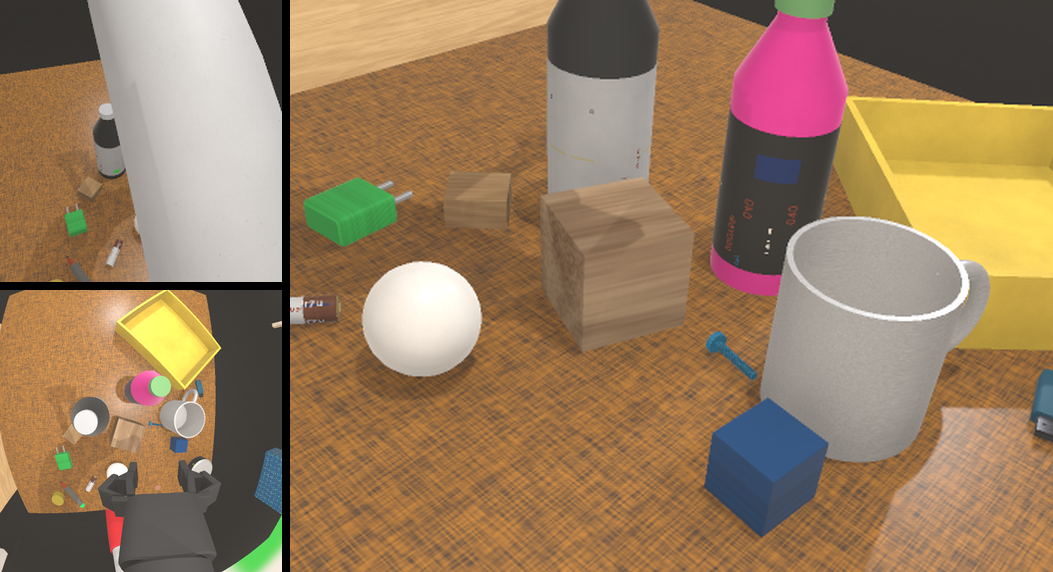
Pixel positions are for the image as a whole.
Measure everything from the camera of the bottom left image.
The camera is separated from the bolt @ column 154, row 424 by 39.2cm.
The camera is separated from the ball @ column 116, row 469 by 35.3cm.
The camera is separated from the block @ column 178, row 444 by 39.1cm.
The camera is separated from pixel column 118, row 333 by 32.7cm.
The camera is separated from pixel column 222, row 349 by 113.2cm.
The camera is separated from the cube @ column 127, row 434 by 32.5cm.
